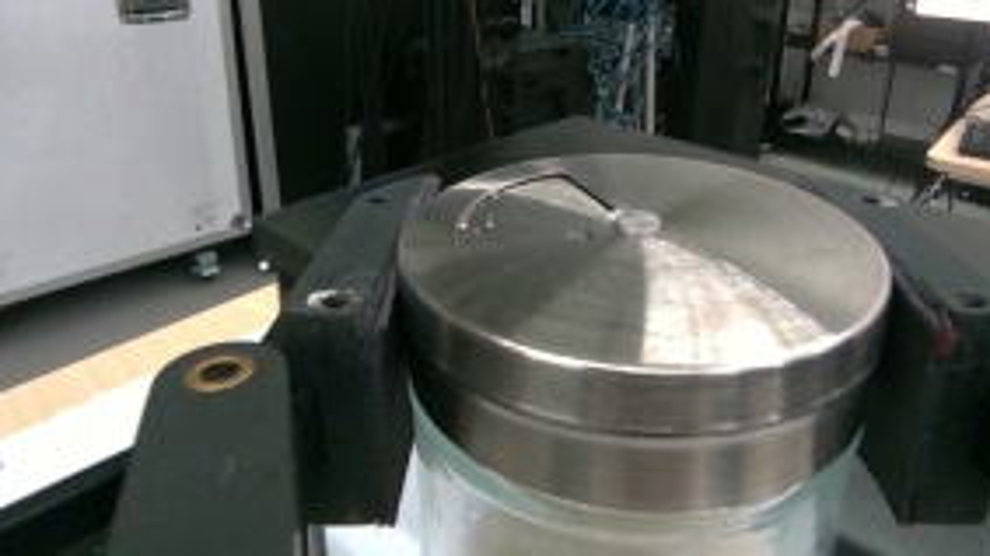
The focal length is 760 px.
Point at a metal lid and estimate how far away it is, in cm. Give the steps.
Position in the image: (645, 291)
Edges: (407, 330), (876, 330)
Apparent size = 876 - 407 = 469 px
Real size: about 4.4 cm
Distance = focal length * real size / apparent size = 760 * 4.4 / 469 = 7.1 cm
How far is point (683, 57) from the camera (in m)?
2.49
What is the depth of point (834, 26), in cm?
298.7
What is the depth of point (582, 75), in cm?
220.3
